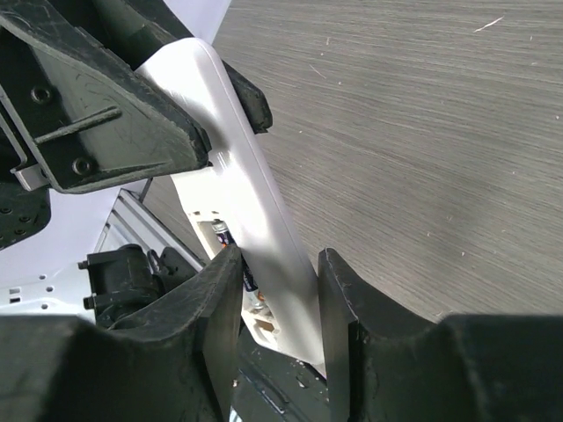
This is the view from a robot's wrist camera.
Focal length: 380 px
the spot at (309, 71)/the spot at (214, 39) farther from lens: The spot at (214, 39).
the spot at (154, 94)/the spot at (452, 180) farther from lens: The spot at (452, 180).
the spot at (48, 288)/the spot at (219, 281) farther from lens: The spot at (48, 288).
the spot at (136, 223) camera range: 0.67m.
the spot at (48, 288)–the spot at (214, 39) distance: 0.46m.
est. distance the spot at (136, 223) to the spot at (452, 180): 0.53m.
